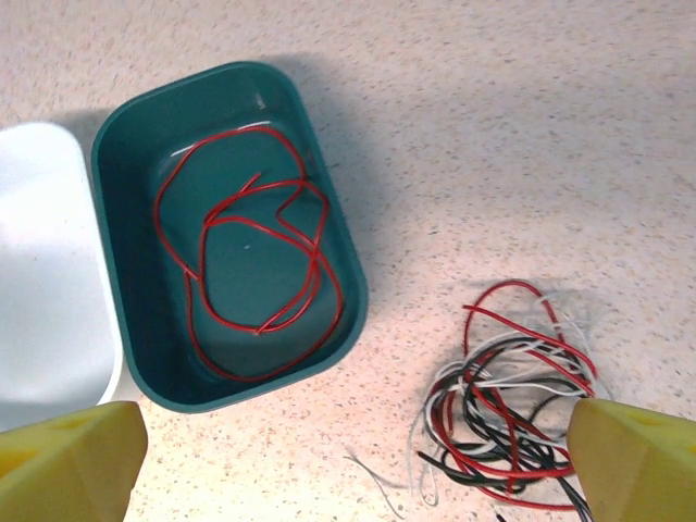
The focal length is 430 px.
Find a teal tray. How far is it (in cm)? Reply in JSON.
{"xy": [257, 272], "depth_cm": 34.6}
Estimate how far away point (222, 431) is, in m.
0.319
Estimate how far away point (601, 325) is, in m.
0.312
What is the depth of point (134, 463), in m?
0.091
